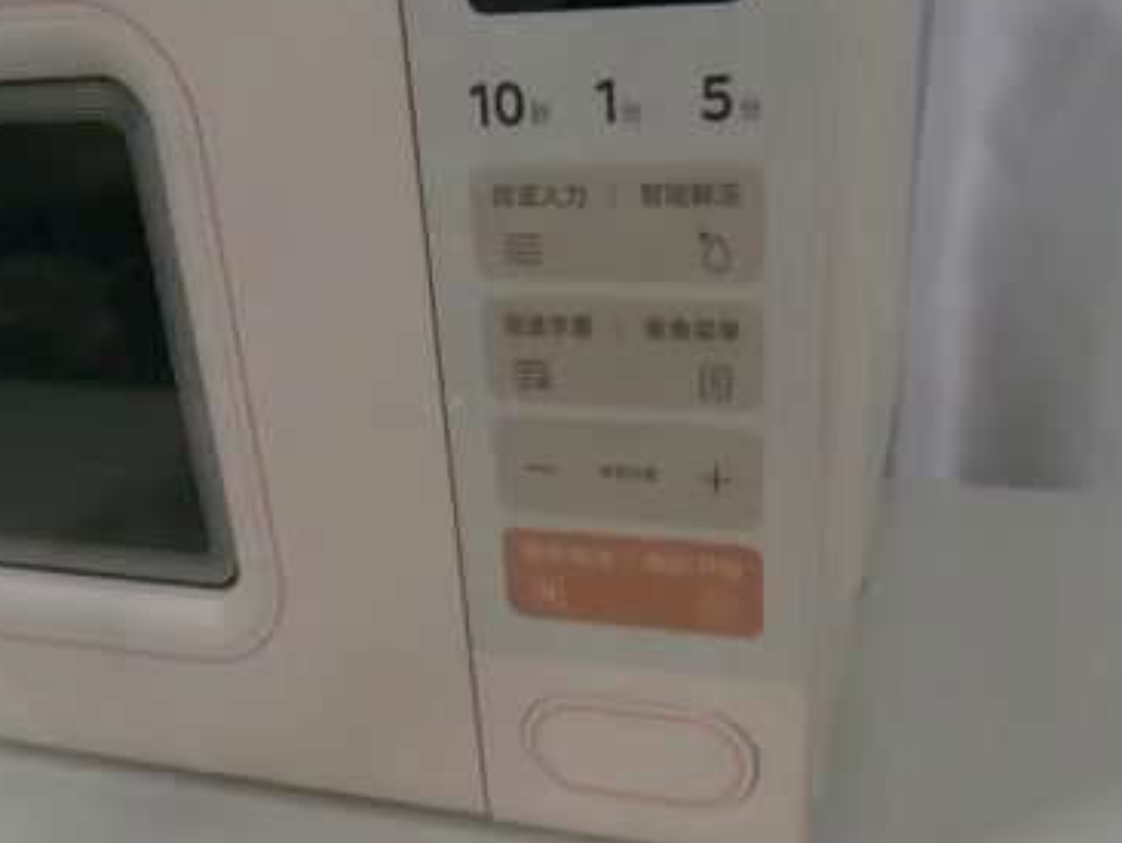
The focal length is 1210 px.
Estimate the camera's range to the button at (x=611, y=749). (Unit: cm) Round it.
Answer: I'd estimate 29 centimetres.
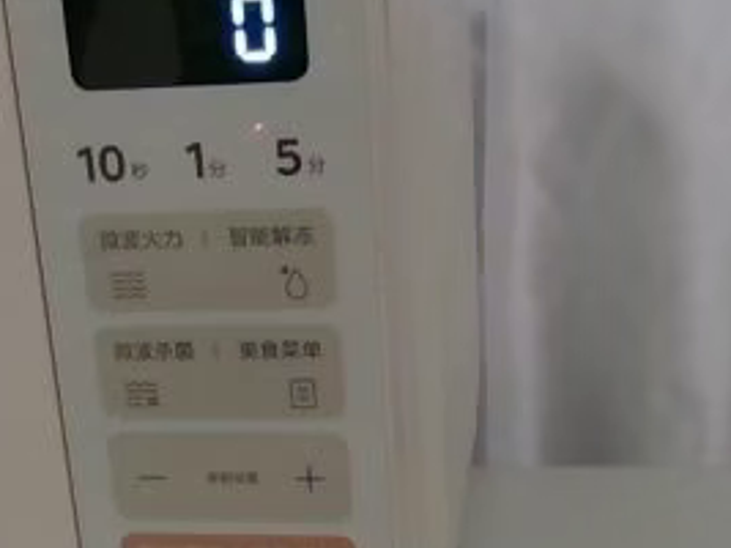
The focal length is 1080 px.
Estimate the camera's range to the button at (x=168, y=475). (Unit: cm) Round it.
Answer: I'd estimate 26 centimetres.
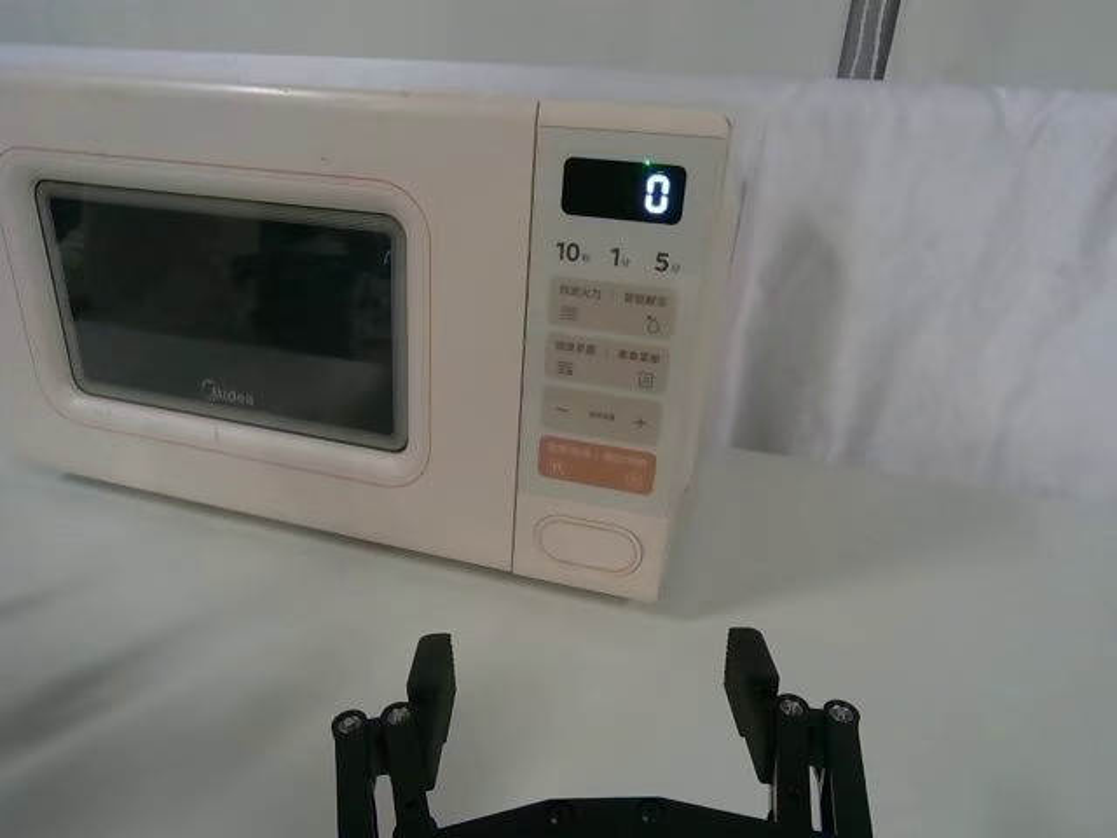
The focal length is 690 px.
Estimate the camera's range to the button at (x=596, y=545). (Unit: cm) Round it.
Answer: I'd estimate 35 centimetres.
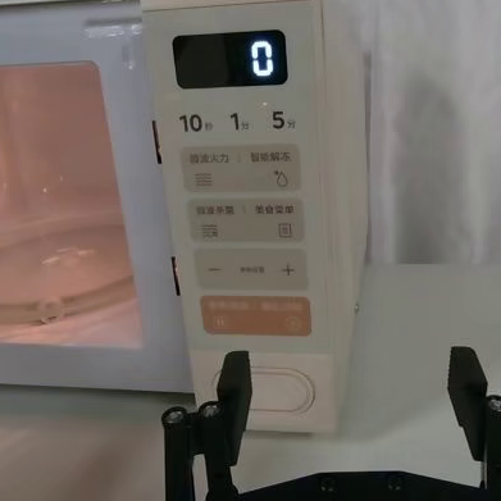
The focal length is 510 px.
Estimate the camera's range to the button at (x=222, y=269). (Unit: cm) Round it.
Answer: I'd estimate 26 centimetres.
